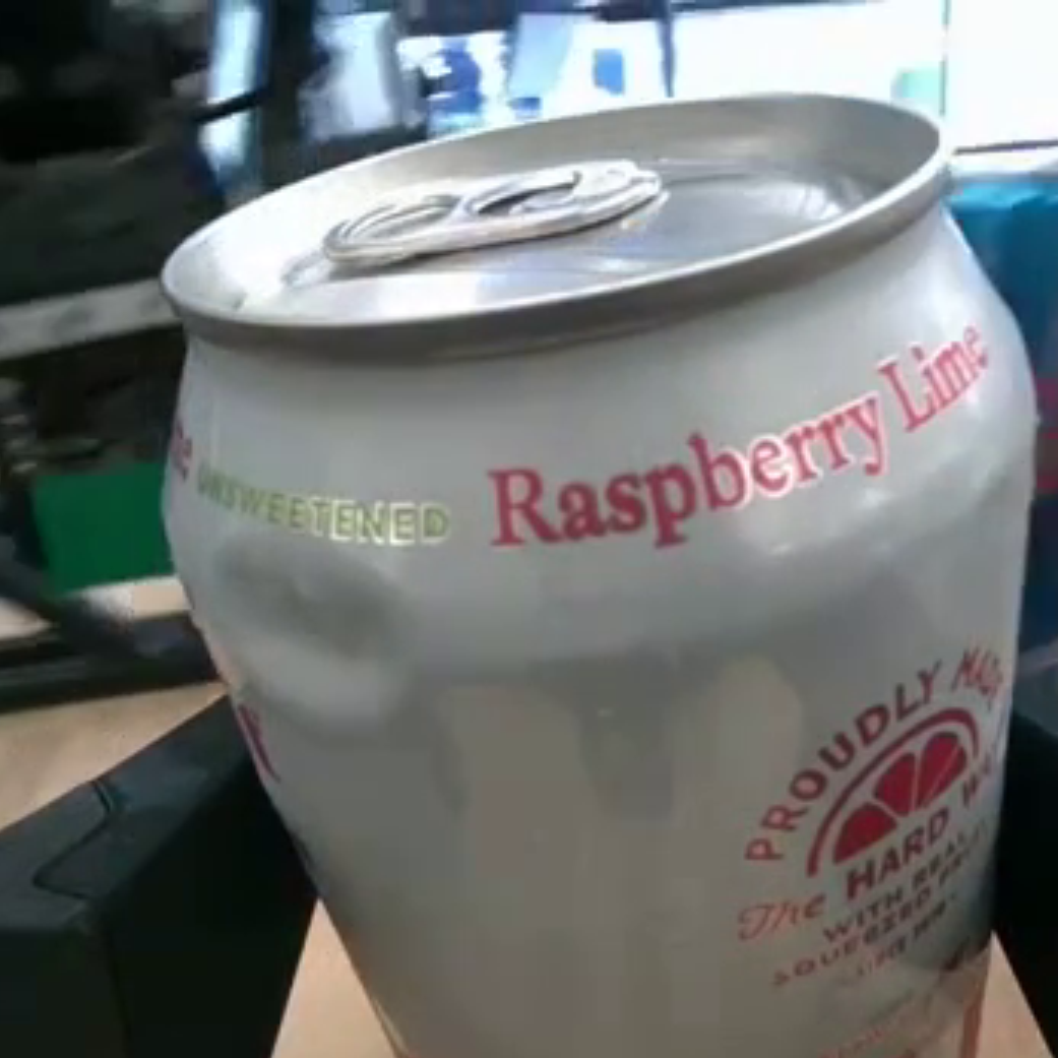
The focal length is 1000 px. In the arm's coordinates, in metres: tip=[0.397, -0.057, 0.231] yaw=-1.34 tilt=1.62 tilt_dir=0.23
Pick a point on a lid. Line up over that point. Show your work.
Lid: pixel (556, 230)
Where the gripper would land: (662, 716)
Offset right in the picture ≈ -0.008 m
Offset up in the picture ≈ -0.021 m, after correcting for the viewing angle (in raw pixels, the point is above the landing spot)
Picture right, in the arm's axes = (cos(yaw), sin(yaw)) = (cos(-1.34), sin(-1.34)) = (0.229, -0.973)
Picture up, in the arm's axes = (-sin(yaw), cos(yaw)) = (0.973, 0.229)
Move = offset right × picture right + offset up × picture up = -0.008 × (0.229, -0.973) + (-0.021) × (0.973, 0.229) = (-0.022, 0.003) m
Target = tip + move = (0.397, -0.057) + (-0.022, 0.003) = (0.375, -0.054) m
Length of the move = √((-0.022)² + 0.003²) = 0.022 m
Lined up to begin with (within 0.02 m)? 0.022 ≥ 0.02, so no
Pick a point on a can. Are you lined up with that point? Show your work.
Can: pixel (605, 461)
Where the gripper would land: (662, 716)
Offset right in the picture ≈ -0.006 m
Offset up in the picture ≈ -0.046 m, after correcting for the viewing angle (in raw pixels, the point is above the landing spot)
Picture right, in the arm's axes = (cos(yaw), sin(yaw)) = (cos(-1.34), sin(-1.34)) = (0.229, -0.973)
Picture up, in the arm's axes = (-sin(yaw), cos(yaw)) = (0.973, 0.229)
Move = offset right × picture right + offset up × picture up = -0.006 × (0.229, -0.973) + (-0.046) × (0.973, 0.229) = (-0.046, -0.005) m
Target = tip + move = (0.397, -0.057) + (-0.046, -0.005) = (0.351, -0.062) m
Length of the move = √((-0.046)² + (-0.005)²) = 0.046 m
Lined up (within 0.02 m)? 0.046 ≥ 0.02, so no
